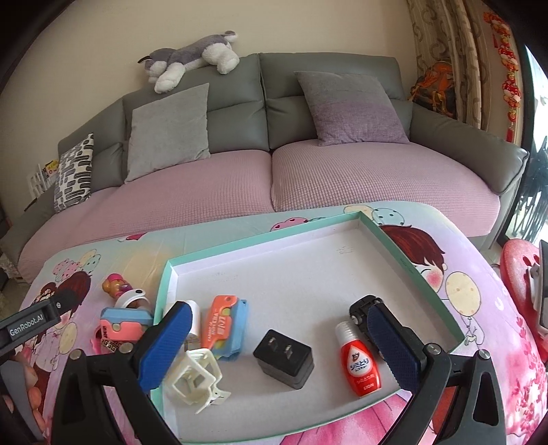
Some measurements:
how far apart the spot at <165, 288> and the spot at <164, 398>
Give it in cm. 14
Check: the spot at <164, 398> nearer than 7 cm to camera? No.
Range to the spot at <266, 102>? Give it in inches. 32
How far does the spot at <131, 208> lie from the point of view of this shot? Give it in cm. 50
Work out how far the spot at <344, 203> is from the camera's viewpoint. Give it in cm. 42
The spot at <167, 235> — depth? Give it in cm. 36
